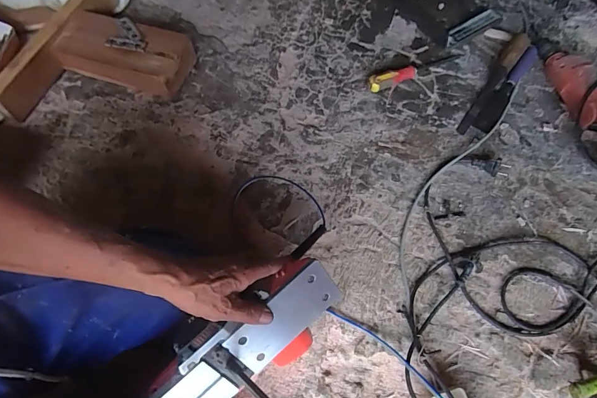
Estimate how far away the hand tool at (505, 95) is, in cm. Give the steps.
Edge pixels: (536, 49), (479, 131)
Physical size parallel to the image plane ~ 20.8 cm
Apparent size = sqrt((536 - 479)**2 + (131 - 49)**2) = 100 px
Focal length ~ 370 px
Distance from the camera = focal length * physical size / apparent size = 370 * 20.8 / 100 = 77.0 cm
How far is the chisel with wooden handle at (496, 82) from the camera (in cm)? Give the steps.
Edge pixels: (525, 33), (456, 132)
Physical size parallel to the image plane ~ 24.9 cm
Apparent size = sqrt((525 - 456)**2 + (132 - 33)**2) = 121 px
Distance from the camera = focal length * physical size / apparent size = 370 * 24.9 / 121 = 76.1 cm
